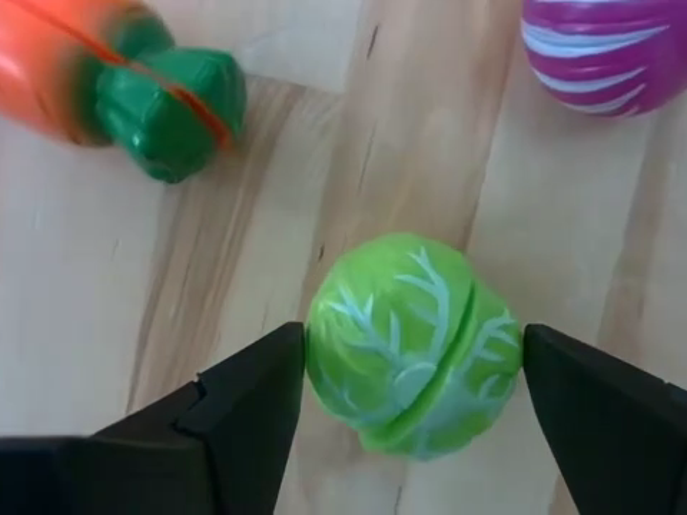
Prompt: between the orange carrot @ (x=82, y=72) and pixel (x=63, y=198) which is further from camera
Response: Pixel (x=63, y=198) sits farther back.

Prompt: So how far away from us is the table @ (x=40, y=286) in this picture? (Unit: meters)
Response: 0.162m from the camera.

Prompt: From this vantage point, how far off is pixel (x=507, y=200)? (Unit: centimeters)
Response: Pixel (x=507, y=200) sits about 15.8cm away.

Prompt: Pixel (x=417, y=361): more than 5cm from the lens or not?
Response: yes

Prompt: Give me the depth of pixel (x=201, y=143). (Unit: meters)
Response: Around 0.127m.

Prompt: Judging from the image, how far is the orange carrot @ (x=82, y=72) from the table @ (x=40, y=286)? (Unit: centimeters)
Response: I'd say 8.0cm.

